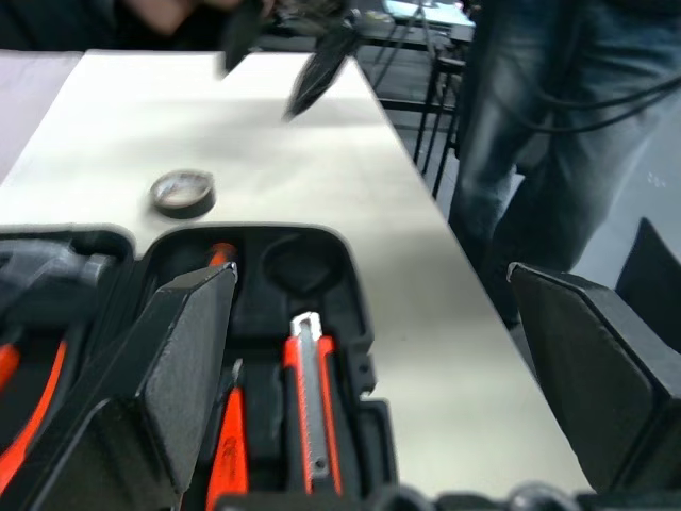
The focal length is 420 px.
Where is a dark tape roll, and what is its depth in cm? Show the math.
Position in the image: (183, 194)
Endpoints: (150, 194), (214, 194)
Apparent size = 214 − 150 = 64 px
True size ≈ 5.3 cm
Depth = focal length × true size / apparent size = 420 × 5.3 / 64 = 34.8 cm
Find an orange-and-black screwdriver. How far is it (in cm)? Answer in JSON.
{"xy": [230, 465], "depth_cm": 19.1}
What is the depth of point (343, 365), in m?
0.23
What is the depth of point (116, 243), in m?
0.28
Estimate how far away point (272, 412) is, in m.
0.21
